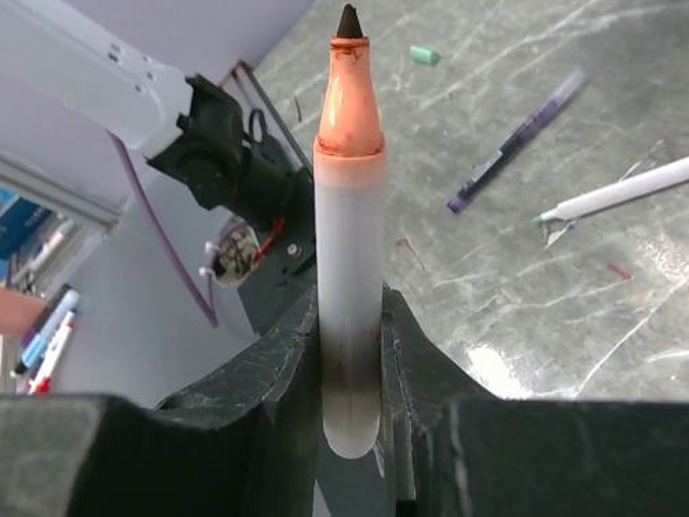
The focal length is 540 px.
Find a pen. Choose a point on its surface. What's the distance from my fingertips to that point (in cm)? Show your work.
Where the fingertips would meet: pixel (353, 302), depth ≈ 14.9 cm
Pen: pixel (568, 90), depth ≈ 40.1 cm
Ahead = object depth - fingertip depth = 40.1 - 14.9 = 25.2 cm
Right of the fingertips ≈ 15.1 cm
Down from the fingertips ≈ -12.7 cm
Total distance = √(ahead² + right² + down²) = √(25.2² + 15.1² + (-12.7)²) = 32.0 cm
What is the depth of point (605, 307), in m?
0.323
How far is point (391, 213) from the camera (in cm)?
46.4
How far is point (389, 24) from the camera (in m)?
0.585
